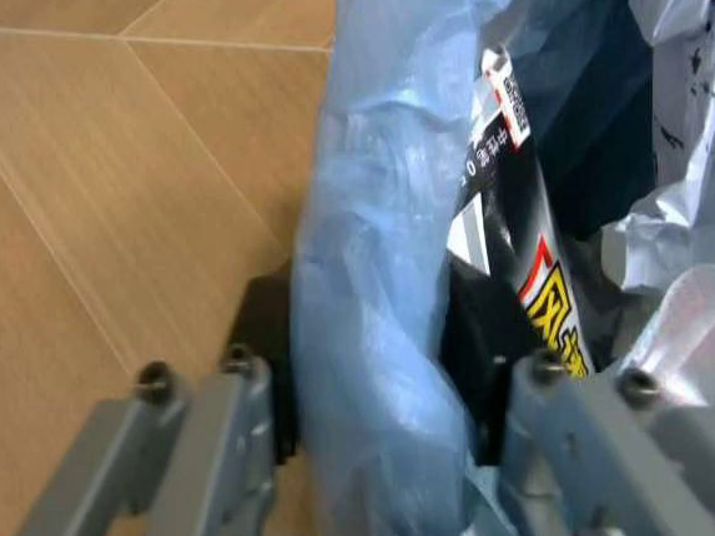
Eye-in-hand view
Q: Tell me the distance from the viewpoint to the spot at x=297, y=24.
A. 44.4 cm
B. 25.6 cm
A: A. 44.4 cm
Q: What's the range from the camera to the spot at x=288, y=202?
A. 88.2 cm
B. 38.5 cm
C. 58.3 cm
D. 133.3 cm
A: B. 38.5 cm
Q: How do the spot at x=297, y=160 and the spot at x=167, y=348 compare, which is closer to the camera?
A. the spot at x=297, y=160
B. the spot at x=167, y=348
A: B. the spot at x=167, y=348
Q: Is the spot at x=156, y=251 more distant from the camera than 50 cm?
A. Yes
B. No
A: B. No
